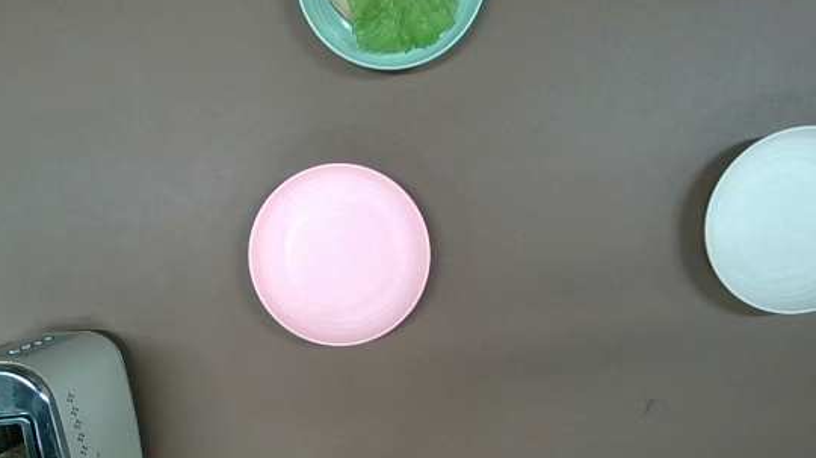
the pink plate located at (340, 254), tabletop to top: 1.6 centimetres
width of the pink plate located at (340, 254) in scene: 20.0 centimetres
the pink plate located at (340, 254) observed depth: 65.9 centimetres
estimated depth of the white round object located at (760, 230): 61.6 centimetres
